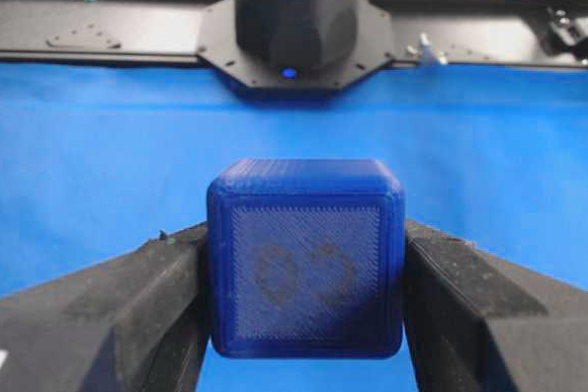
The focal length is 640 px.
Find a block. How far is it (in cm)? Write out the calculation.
Position in the image: (305, 259)
Edge pixels: (207, 258), (404, 258)
Apparent span = 404 - 207 = 197 px
Physical span ≈ 4.2 cm
Depth = focal length · physical span / apparent span = 640 · 4.2 / 197 = 13.6 cm
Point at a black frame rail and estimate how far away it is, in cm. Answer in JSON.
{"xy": [494, 47], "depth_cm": 66.1}
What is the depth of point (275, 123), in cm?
56.2
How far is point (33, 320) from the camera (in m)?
0.093
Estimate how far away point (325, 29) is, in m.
0.568
